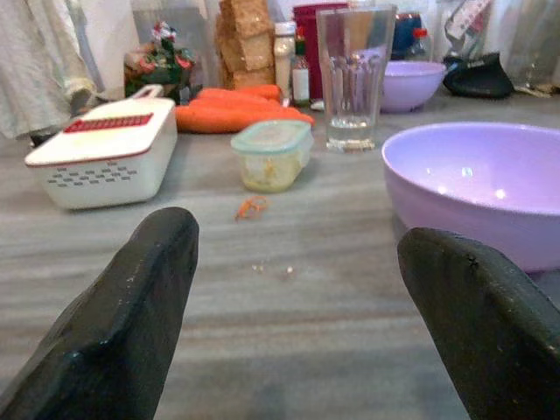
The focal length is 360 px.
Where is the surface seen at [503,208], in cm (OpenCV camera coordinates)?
(9.6, 0.0, 15.6)

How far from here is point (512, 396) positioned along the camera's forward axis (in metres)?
0.062

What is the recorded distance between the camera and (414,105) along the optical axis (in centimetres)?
53.6

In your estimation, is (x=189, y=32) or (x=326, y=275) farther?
(x=189, y=32)

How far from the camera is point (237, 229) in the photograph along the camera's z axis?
0.273 metres

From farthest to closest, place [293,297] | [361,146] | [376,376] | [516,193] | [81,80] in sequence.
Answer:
1. [81,80]
2. [361,146]
3. [516,193]
4. [293,297]
5. [376,376]

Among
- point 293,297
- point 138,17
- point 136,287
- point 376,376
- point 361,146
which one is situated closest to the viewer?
point 136,287

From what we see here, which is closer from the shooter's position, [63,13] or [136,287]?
[136,287]

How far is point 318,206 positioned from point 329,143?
142 millimetres

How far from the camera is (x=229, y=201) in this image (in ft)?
1.032

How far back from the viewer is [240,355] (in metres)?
0.171

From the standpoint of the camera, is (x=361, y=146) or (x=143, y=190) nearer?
(x=143, y=190)

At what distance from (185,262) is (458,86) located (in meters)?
0.640

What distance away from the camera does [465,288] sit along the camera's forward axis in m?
0.072

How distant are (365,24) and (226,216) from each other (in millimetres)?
223

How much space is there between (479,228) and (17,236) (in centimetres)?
32.7

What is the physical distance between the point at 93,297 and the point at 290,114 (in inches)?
17.35

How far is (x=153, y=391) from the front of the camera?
72mm

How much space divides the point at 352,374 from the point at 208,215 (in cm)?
17.8

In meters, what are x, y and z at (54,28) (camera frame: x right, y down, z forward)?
(-0.432, -0.340, 0.671)

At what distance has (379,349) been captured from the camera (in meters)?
0.170

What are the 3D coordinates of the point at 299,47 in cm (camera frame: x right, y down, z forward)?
(2.7, -26.6, 58.7)

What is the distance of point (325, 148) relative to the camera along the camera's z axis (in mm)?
422
